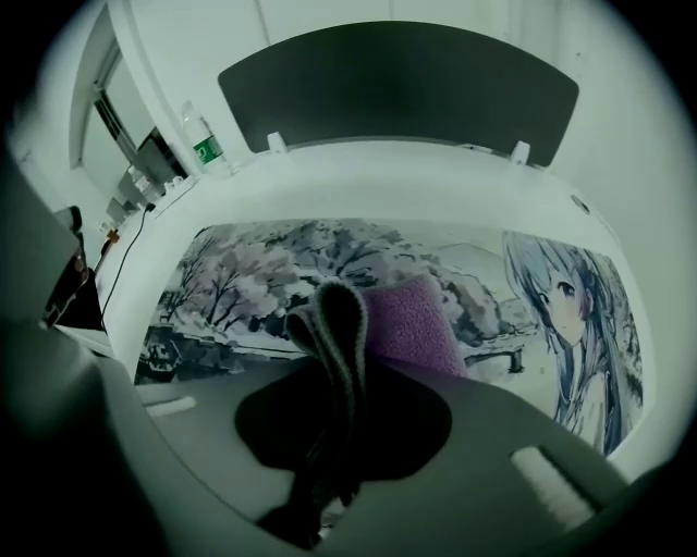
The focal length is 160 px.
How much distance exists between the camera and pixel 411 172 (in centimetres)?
23.0

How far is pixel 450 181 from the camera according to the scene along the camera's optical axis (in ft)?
0.691

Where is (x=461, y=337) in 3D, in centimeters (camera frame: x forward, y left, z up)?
(10.7, -8.6, -5.0)

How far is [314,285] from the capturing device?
0.147 meters

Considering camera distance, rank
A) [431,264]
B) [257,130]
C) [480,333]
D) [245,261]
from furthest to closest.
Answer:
[257,130], [245,261], [431,264], [480,333]

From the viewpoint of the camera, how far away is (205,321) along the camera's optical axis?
0.461 feet

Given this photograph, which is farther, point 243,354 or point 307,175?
point 307,175

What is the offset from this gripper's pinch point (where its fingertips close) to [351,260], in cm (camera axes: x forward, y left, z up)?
(4.9, -0.9, 6.5)

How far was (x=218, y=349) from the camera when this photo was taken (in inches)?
4.87

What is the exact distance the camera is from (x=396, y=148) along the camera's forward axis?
11.36 inches

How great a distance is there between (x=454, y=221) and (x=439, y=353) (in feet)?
0.485

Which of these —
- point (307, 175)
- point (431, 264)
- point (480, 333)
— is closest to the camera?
point (480, 333)

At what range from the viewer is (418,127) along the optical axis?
26.6 cm

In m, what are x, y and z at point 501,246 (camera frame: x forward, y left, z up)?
(0.142, -0.169, 0.029)

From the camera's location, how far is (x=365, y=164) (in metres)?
0.258

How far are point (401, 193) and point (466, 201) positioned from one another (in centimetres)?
9.0

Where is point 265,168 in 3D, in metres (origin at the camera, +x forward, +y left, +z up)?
(0.324, 0.196, 0.247)

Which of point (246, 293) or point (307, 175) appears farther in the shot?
point (307, 175)

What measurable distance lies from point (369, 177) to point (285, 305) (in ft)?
0.710

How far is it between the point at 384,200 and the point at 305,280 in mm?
139

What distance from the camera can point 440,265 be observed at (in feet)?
0.461

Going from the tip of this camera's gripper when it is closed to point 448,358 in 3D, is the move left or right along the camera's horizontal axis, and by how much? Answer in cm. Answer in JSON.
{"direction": "right", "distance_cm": 7.5}

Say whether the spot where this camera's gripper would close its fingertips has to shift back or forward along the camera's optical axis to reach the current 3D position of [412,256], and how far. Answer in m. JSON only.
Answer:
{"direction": "forward", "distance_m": 0.043}

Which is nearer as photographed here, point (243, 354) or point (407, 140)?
point (243, 354)

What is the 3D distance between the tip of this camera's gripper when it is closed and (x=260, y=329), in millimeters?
75

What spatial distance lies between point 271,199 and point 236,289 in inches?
6.26

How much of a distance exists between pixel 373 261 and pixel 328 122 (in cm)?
35.5
